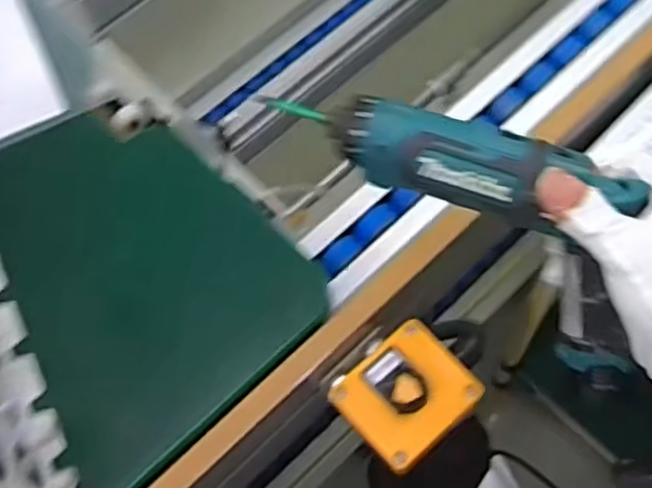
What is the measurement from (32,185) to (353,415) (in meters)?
0.291

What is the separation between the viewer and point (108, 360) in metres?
0.510

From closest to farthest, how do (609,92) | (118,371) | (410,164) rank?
(410,164) → (118,371) → (609,92)

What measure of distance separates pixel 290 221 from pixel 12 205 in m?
0.218

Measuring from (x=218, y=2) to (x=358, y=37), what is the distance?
28.66 inches

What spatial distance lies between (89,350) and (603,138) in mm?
428

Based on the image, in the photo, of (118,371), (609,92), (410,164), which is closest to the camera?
(410,164)

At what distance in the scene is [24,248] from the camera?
0.542 m

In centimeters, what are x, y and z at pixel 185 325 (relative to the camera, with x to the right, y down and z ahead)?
(-9.7, 6.0, 51.9)

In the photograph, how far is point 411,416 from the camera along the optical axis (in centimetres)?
46.0

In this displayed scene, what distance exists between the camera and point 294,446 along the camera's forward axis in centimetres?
82.0

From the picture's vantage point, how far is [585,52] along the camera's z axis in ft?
1.974

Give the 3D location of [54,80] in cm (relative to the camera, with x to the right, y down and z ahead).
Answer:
(-21.0, -12.6, 60.6)

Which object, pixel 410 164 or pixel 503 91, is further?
pixel 503 91

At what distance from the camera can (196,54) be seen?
5.521 ft

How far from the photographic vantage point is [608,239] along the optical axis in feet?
1.097

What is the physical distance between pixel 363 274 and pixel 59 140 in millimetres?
246

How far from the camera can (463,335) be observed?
52.9 centimetres

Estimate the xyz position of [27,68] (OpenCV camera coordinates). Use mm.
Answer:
(-237, -139, 623)

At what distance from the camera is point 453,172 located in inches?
14.45

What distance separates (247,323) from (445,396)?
0.151 meters

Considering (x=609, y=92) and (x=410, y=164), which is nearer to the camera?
(x=410, y=164)
